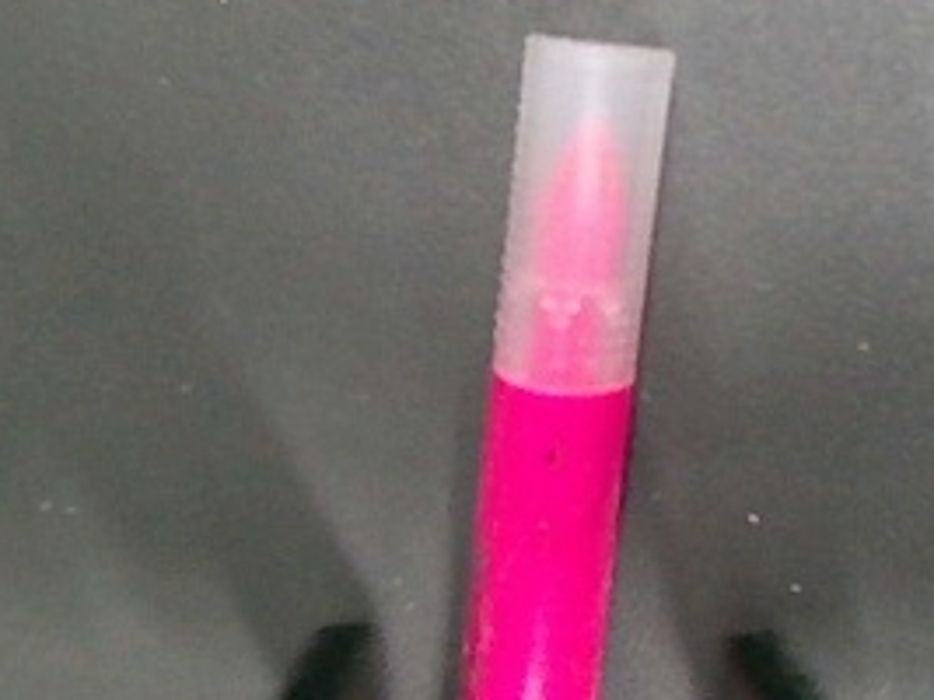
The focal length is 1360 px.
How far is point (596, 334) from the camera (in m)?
0.140
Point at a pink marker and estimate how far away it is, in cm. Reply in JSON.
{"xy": [536, 684], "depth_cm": 14.6}
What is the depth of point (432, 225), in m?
0.149
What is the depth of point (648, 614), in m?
0.153
